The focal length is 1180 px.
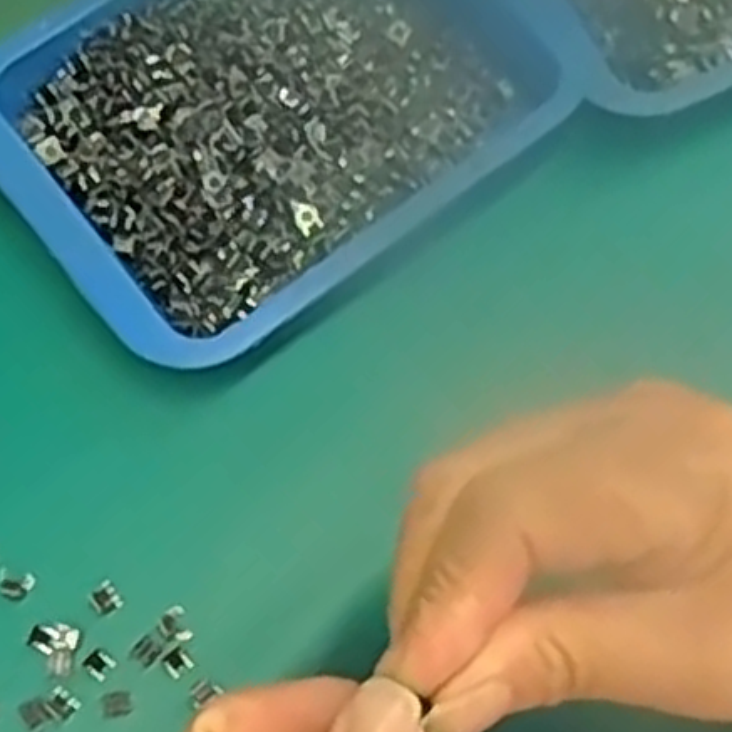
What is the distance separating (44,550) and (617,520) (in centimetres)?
17.0

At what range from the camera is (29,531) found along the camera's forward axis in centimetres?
31.5

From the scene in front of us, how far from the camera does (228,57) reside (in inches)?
14.00

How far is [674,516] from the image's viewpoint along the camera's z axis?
0.683 ft

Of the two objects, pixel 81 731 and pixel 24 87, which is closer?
pixel 81 731

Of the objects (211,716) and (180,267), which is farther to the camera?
(180,267)

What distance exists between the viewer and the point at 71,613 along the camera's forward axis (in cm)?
30.8

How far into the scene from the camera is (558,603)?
0.218 meters

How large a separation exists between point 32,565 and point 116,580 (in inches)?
0.90

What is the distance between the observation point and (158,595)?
311mm

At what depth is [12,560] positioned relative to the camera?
31.2 cm

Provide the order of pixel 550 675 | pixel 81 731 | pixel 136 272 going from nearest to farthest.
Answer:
pixel 550 675 → pixel 81 731 → pixel 136 272

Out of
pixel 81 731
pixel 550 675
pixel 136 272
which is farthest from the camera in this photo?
pixel 136 272

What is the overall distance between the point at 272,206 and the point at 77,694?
0.474ft

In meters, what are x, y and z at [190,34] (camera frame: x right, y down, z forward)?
(-0.052, -0.098, 0.361)

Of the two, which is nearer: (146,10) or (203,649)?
(203,649)

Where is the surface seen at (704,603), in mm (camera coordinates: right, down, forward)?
(63, 44, 217)

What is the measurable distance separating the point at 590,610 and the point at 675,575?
17 mm

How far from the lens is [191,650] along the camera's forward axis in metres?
0.308

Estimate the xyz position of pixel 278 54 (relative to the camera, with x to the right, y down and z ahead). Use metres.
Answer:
(-0.026, -0.090, 0.356)

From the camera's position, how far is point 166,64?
356mm

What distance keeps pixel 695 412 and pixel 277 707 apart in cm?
9.6
